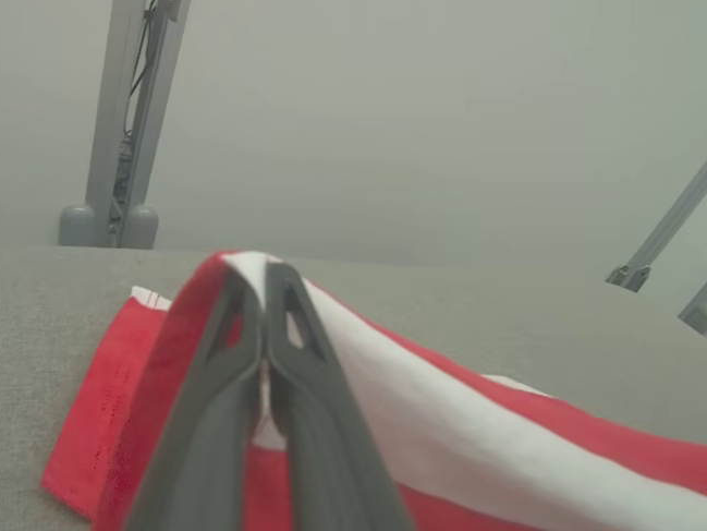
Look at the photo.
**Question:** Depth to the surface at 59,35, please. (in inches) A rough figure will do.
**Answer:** Around 18 in.

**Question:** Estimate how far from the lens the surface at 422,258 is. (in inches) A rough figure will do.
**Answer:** Around 35 in.

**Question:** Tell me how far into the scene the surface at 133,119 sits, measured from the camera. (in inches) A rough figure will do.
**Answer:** Around 22 in.

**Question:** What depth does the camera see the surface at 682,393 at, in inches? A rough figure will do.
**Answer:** Around 20 in.

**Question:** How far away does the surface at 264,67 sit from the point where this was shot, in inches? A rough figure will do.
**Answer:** Around 23 in.

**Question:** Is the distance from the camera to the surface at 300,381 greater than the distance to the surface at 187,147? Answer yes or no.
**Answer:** No.

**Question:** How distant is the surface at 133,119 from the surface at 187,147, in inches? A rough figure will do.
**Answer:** Around 3 in.

